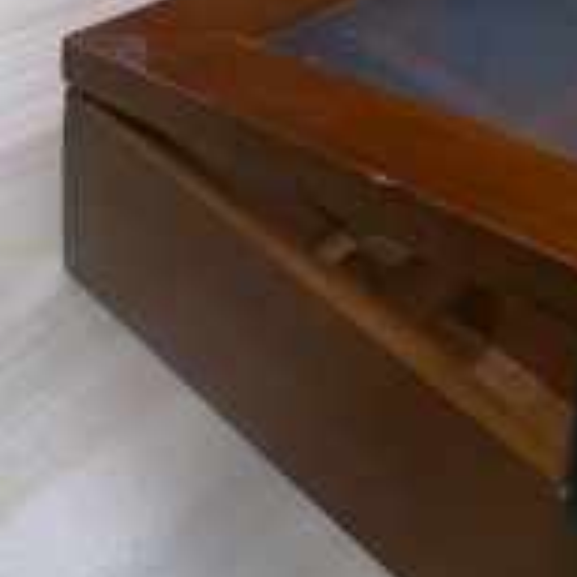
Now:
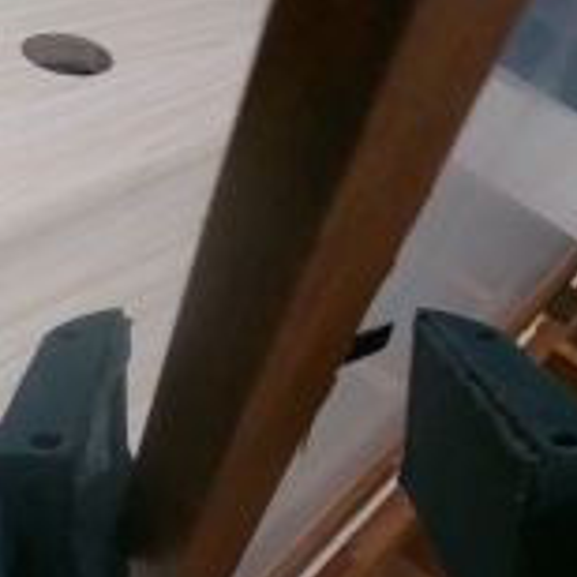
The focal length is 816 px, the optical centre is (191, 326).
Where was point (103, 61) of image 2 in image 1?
out of view
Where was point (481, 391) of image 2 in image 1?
on the gripper
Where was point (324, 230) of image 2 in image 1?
on the gripper
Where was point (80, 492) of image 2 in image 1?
on the gripper
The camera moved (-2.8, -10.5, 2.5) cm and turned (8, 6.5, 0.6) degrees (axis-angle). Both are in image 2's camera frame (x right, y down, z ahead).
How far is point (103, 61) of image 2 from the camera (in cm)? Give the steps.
In image 1: out of view, so can't triangulate
Depth ≈ 44.4 cm
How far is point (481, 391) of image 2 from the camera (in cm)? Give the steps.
In image 1: it moves with the camera, so can't triangulate
Depth ≈ 8.2 cm
